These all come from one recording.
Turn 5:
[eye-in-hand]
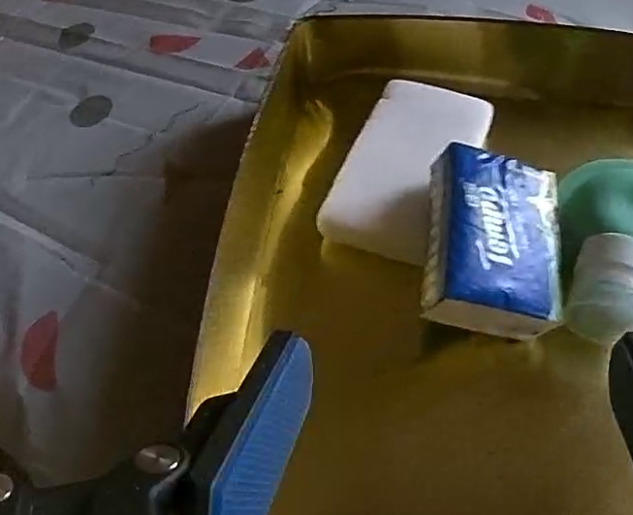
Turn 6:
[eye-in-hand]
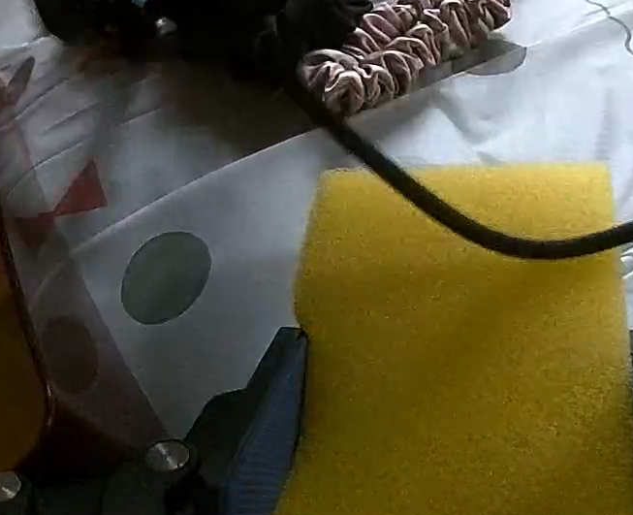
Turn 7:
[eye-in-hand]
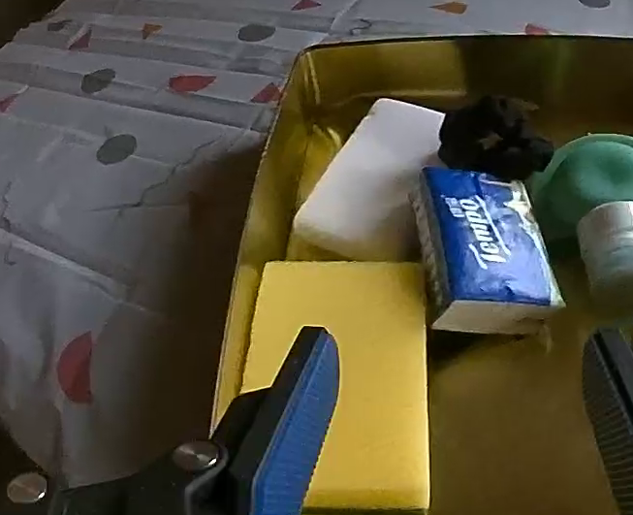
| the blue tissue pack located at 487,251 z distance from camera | 233 mm |
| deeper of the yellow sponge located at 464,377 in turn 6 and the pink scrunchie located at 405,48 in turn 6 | The pink scrunchie |
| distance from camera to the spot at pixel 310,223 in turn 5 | 284 mm |
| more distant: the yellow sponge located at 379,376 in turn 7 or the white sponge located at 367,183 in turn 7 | The white sponge |
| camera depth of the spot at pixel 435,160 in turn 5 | 271 mm |
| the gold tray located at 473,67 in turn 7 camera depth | 330 mm |
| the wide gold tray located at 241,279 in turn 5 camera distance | 235 mm |
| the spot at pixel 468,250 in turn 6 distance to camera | 117 mm |
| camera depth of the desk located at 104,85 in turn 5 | 364 mm |
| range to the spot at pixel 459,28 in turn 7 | 414 mm |
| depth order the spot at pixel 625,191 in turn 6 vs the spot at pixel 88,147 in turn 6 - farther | The spot at pixel 88,147 in turn 6 |
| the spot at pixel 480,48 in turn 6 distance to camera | 207 mm |
